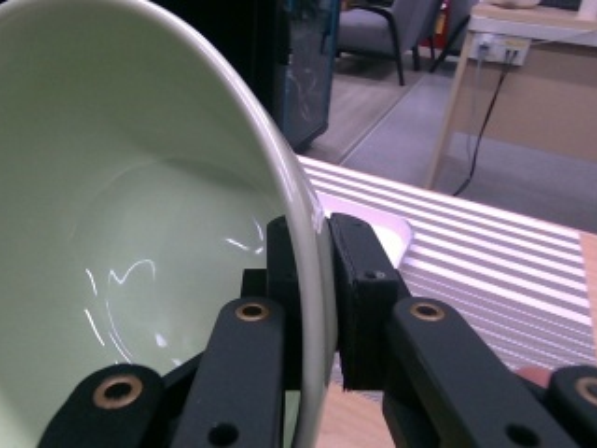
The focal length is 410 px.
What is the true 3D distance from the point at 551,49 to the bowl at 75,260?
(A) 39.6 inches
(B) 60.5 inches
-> B
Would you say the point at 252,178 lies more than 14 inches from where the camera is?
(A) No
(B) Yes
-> A
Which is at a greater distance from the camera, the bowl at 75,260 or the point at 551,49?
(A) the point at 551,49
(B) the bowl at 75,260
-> A
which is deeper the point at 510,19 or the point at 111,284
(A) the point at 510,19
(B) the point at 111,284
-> A
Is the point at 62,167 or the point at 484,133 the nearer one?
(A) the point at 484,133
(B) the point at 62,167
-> B
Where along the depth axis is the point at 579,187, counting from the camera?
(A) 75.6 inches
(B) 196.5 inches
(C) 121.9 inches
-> A
